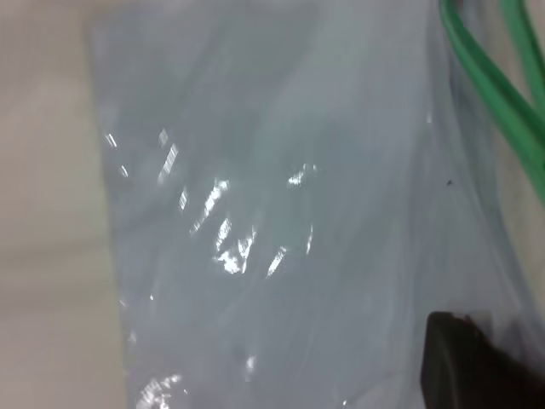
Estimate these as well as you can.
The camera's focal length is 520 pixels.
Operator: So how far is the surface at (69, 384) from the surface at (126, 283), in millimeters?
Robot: Close to 57mm.
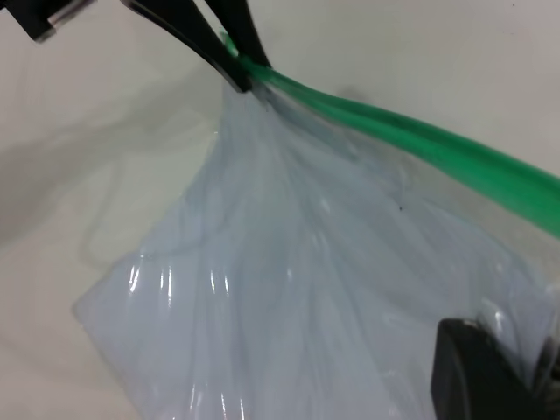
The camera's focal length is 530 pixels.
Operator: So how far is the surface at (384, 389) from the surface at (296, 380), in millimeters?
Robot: Close to 46mm.
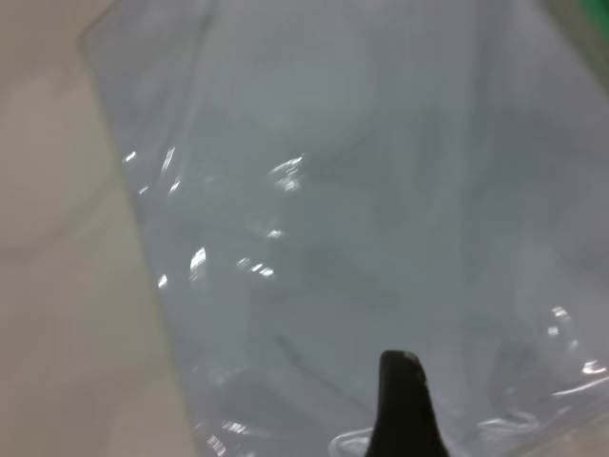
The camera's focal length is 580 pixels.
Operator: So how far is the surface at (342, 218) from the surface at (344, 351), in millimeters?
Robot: Close to 56mm.
